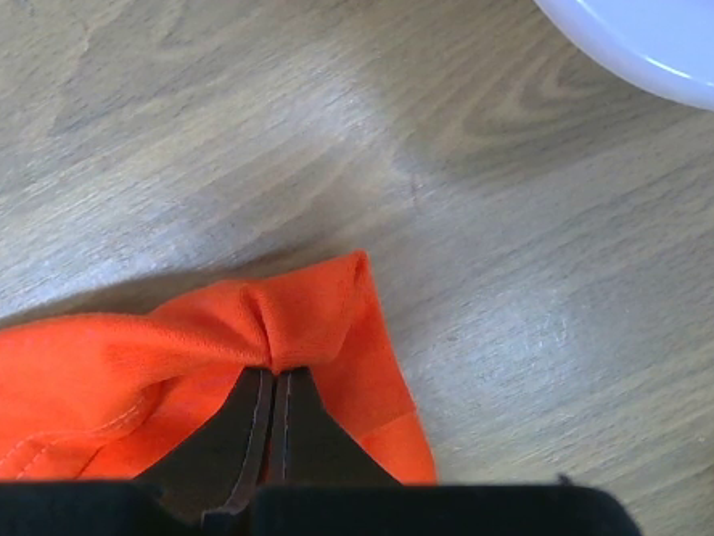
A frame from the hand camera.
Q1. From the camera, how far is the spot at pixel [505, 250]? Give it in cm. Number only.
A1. 18.8

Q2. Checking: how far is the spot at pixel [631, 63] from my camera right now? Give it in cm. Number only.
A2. 8.0

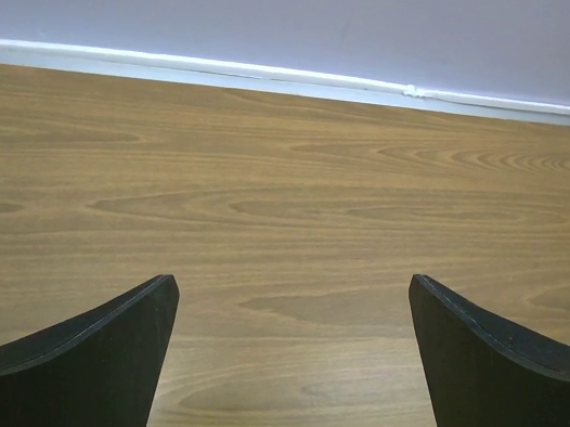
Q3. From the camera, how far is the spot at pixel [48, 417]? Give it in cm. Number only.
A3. 7.9

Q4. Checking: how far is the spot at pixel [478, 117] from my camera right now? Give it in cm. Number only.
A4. 51.8

